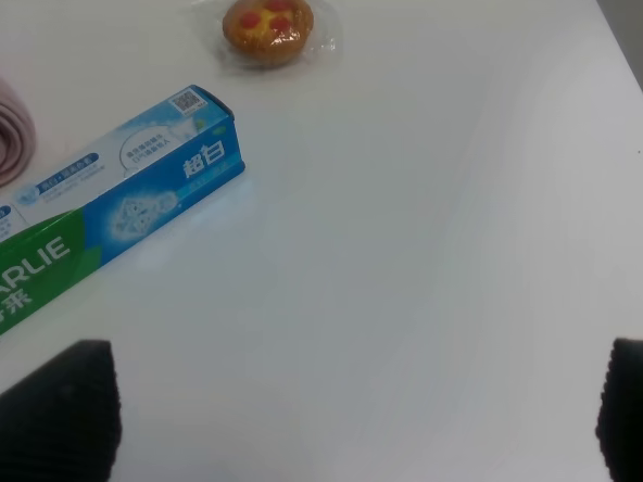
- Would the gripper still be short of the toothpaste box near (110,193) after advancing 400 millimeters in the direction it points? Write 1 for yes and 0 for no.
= 0
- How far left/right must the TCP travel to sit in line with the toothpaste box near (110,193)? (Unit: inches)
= left: 5.8
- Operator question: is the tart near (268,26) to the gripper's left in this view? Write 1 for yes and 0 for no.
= 1
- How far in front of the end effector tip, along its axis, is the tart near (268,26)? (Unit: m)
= 0.440
